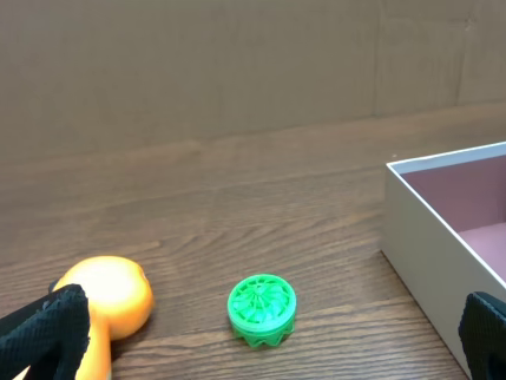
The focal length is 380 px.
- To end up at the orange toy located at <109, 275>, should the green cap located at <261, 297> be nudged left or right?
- left
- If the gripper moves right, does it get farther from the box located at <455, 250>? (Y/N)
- N
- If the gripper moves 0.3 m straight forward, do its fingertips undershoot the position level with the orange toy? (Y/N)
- N
